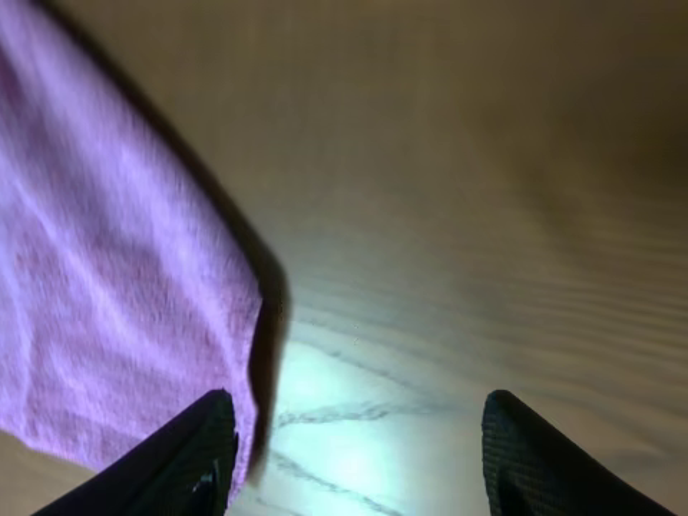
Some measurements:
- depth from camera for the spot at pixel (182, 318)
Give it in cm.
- approx. 24.8 cm
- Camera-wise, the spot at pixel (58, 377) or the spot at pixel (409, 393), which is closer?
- the spot at pixel (409, 393)
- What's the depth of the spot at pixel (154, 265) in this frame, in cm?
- approx. 25.1 cm
